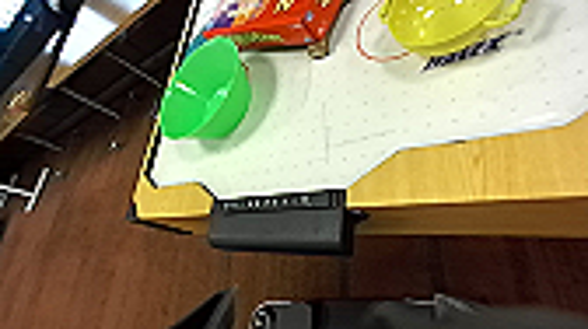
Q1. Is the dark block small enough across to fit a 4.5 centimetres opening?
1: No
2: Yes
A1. 1: No

